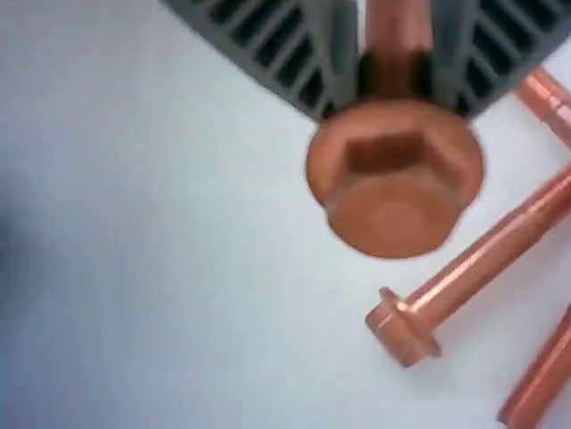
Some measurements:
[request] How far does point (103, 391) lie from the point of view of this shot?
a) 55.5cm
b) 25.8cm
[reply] b
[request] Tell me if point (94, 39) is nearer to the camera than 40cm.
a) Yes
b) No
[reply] a
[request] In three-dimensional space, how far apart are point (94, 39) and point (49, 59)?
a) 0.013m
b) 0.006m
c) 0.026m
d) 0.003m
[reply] c
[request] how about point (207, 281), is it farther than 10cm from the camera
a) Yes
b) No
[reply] a
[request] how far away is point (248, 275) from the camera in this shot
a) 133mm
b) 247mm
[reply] b
